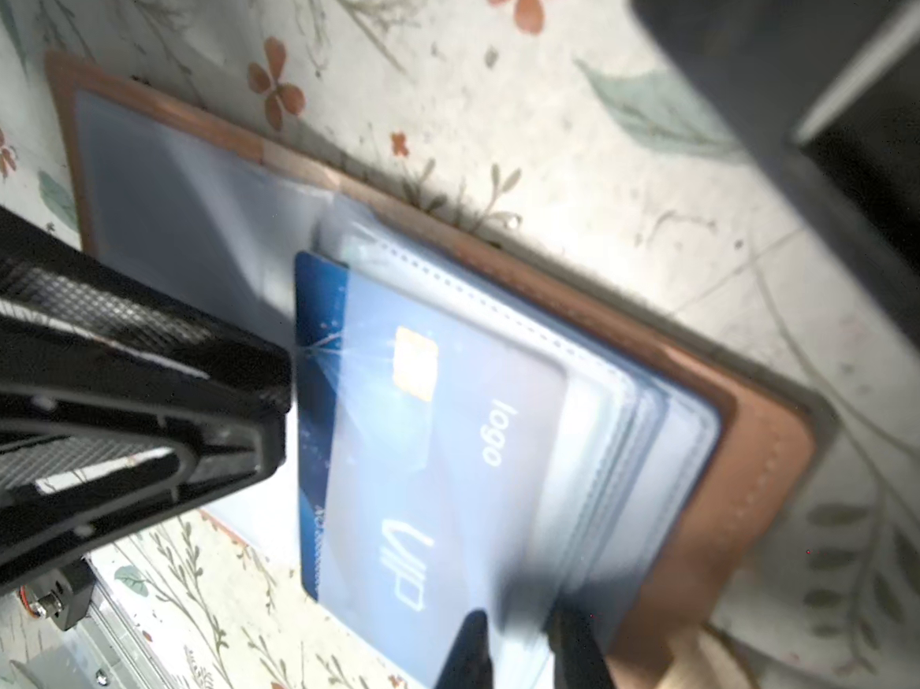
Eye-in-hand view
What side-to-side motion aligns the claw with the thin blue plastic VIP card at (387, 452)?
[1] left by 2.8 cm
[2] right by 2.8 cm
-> [1]
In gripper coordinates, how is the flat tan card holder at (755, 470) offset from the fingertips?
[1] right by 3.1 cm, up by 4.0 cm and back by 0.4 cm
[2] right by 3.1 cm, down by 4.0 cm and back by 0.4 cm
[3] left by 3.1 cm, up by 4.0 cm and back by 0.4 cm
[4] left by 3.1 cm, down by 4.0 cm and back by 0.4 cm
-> [1]
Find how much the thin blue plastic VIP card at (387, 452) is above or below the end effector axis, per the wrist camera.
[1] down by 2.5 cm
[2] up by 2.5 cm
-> [2]
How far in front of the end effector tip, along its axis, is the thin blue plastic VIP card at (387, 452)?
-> 1.9 cm
